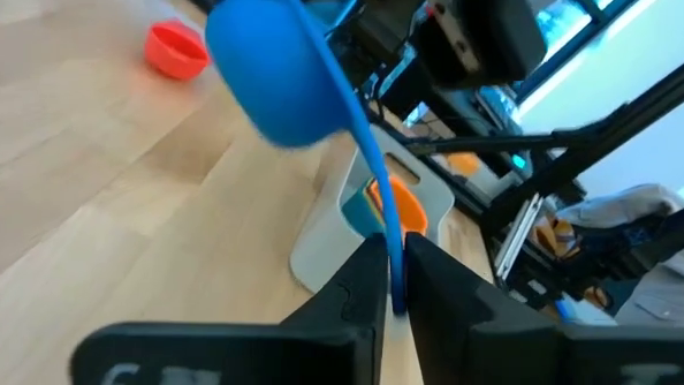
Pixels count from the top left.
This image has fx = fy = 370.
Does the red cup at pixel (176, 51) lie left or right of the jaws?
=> left
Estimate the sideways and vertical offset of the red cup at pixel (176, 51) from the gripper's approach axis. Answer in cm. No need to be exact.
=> left 20 centimetres; up 5 centimetres
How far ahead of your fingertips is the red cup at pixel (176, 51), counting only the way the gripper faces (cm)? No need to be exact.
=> roughly 31 centimetres
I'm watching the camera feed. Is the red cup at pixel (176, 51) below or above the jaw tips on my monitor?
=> above
